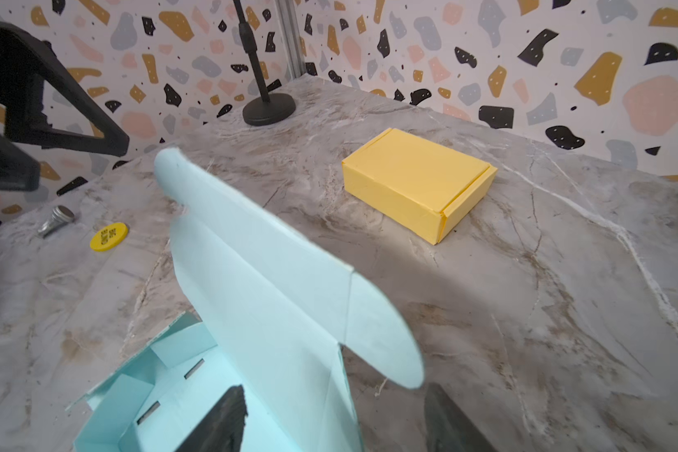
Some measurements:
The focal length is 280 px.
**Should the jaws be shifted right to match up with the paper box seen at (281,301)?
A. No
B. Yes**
A. No

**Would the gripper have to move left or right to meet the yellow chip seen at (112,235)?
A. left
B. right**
A. left

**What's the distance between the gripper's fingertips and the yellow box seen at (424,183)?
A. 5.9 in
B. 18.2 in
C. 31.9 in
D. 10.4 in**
D. 10.4 in

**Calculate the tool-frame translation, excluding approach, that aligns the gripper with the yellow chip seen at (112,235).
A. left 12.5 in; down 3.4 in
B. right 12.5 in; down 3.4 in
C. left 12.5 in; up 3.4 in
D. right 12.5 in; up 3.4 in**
A. left 12.5 in; down 3.4 in

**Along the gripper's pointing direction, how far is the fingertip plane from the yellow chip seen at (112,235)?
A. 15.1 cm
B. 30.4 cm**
B. 30.4 cm

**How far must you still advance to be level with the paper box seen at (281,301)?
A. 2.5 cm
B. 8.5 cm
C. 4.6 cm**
C. 4.6 cm

